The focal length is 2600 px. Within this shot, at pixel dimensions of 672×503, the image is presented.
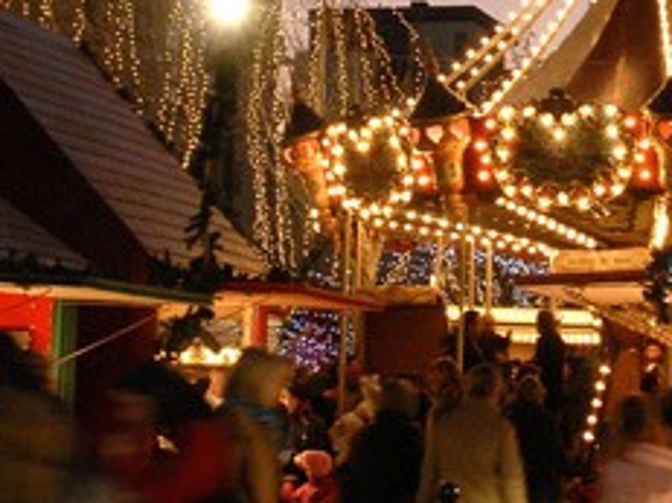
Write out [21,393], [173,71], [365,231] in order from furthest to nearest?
[173,71], [365,231], [21,393]

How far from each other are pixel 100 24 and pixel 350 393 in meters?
21.2

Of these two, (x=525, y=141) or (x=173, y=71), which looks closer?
(x=525, y=141)

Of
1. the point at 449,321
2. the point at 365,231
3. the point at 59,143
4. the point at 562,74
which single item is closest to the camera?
the point at 59,143

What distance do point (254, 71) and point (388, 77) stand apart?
8.65 m

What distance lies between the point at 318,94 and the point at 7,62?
85.4ft

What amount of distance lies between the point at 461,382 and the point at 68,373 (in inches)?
107

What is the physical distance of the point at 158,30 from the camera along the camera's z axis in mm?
54530

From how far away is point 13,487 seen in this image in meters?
8.39

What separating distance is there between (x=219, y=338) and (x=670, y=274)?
19163mm

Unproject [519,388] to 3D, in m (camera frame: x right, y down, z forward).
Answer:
(1.52, 1.14, 21.61)

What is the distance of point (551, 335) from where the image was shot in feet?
86.9

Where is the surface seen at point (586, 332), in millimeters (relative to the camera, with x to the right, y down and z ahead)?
(3613, 1176, 37570)

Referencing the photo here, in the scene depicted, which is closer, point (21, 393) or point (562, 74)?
point (21, 393)

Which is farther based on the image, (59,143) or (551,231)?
(551,231)

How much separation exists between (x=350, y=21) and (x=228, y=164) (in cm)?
2818

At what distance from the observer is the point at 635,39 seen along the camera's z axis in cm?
2112

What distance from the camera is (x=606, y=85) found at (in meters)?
20.9

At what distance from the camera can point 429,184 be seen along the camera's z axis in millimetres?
18737

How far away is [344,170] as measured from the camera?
63.3ft

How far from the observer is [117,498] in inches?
338

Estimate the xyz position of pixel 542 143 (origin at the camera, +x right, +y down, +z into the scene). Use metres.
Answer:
(1.44, -0.75, 18.11)

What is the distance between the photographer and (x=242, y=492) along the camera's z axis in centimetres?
966
